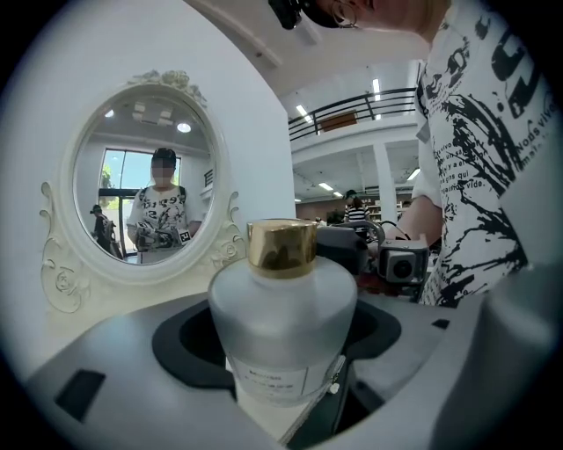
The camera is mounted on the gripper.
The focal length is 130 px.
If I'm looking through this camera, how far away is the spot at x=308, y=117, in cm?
About 282.8 cm.
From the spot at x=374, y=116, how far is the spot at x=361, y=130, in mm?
My estimate is 677 mm.
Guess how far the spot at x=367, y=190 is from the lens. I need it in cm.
The spot at x=367, y=190 sits about 458.3 cm away.
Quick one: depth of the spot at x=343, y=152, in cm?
Estimated at 248.5 cm.
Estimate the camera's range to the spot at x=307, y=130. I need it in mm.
2919 mm or so.
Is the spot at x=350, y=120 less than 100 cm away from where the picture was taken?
no
